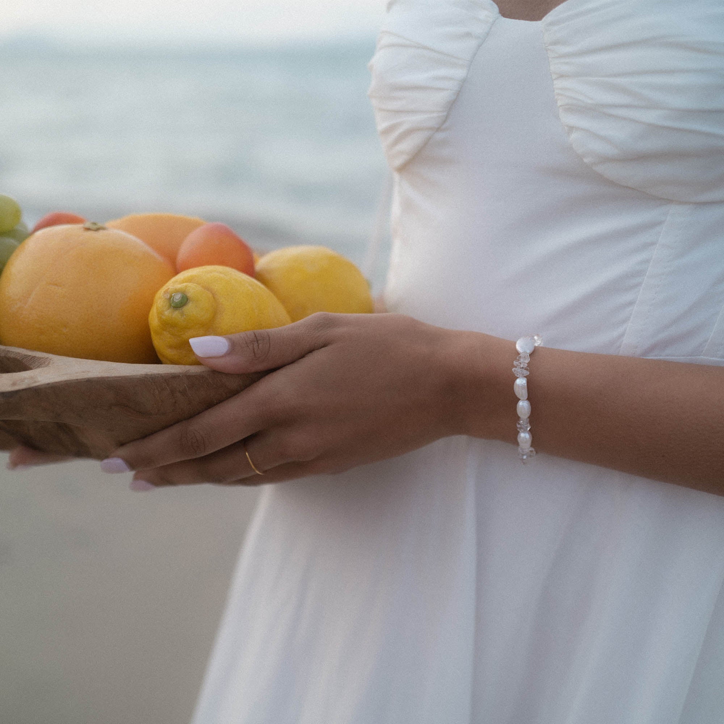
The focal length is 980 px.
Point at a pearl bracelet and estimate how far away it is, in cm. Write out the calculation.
Pixel: (522, 394)
Opposite edges: (522, 462), (525, 337)
Size in pixels = √((525 - 522)² + (462 - 337)²) = 125 px
Actual size ≈ 5.8 cm
Depth = focal length × actual size / size in pixels = 980 × 5.8 / 125 = 45.5 cm
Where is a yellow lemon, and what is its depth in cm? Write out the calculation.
Pixel: (209, 310)
Opposite edges: (150, 325), (271, 294)
Size in pixels = √((271 - 150)² + (325 - 294)²) = 125 px
Actual size ≈ 5.6 cm
Depth = focal length × actual size / size in pixels = 980 × 5.6 / 125 = 43.9 cm
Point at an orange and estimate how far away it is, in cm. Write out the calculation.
Pixel: (158, 230)
Opposite edges: (105, 223), (205, 223)
Size in pixels = 205 - 105 = 100 px
Actual size ≈ 5.4 cm
Depth = focal length × actual size / size in pixels = 980 × 5.4 / 100 = 52.9 cm
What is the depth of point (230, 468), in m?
0.464
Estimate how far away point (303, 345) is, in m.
0.434
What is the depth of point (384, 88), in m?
0.535
